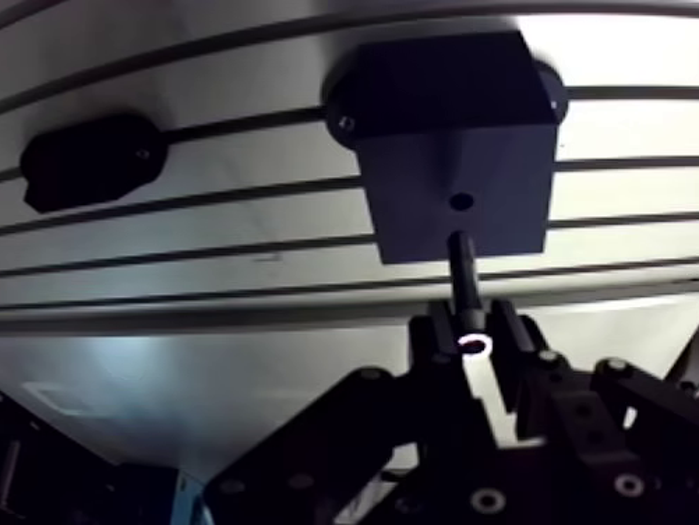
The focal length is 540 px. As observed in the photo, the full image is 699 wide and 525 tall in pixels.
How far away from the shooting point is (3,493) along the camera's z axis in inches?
132.11

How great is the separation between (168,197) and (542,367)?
262 mm

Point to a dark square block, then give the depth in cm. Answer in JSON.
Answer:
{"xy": [449, 145], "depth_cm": 18.7}

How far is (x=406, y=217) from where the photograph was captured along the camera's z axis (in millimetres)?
217

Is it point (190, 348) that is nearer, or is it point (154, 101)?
point (154, 101)

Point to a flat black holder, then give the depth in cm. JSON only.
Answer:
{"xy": [91, 158], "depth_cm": 26.9}

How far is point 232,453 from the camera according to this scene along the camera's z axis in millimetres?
681

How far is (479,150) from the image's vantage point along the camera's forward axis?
0.187 metres

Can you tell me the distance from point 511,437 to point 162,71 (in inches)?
21.19

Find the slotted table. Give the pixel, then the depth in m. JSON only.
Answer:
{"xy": [650, 131], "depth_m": 0.253}

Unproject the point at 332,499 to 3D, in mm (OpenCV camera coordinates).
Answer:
(-4, 50, 106)

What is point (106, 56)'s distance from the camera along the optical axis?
0.770 feet

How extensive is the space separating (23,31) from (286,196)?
0.180m

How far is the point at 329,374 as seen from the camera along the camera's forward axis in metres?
0.470

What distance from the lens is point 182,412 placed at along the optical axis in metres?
0.576

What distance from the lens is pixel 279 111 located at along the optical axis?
10.70 inches

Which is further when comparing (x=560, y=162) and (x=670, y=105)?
(x=560, y=162)

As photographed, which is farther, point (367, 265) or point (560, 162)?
point (367, 265)

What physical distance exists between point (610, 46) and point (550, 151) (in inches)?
3.28

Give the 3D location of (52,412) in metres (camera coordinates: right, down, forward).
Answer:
(-0.411, 0.204, 0.634)
